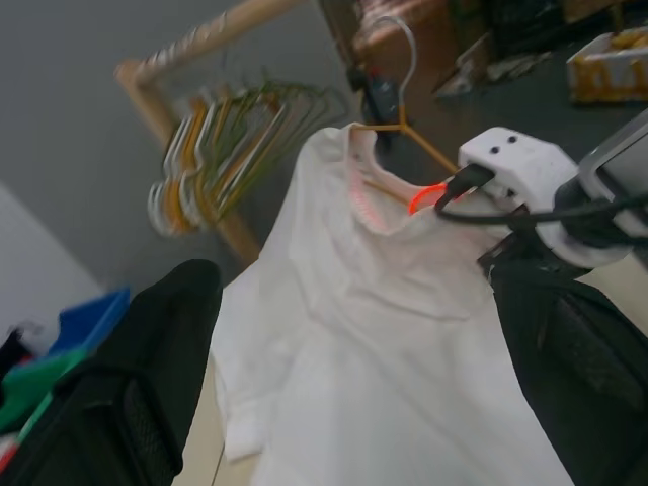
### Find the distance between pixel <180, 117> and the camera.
527 millimetres.

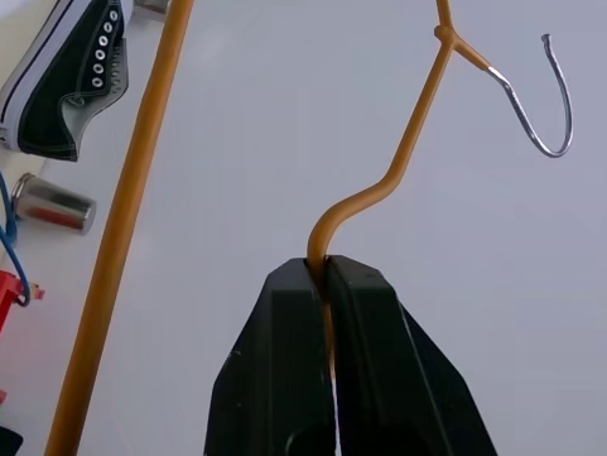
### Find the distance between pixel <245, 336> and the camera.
74 millimetres.

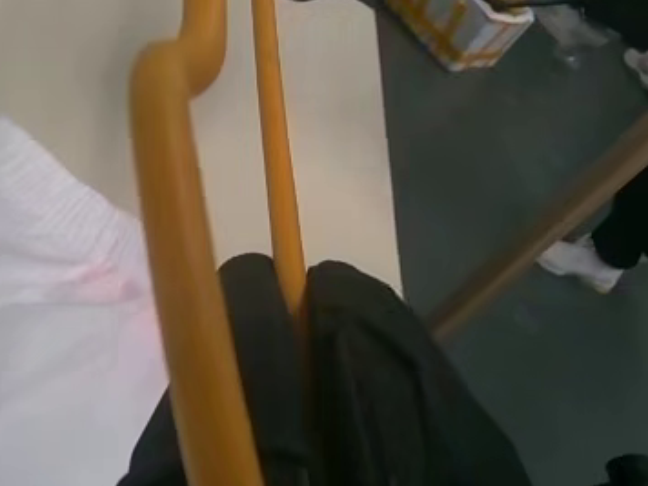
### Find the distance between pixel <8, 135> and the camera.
303 millimetres.

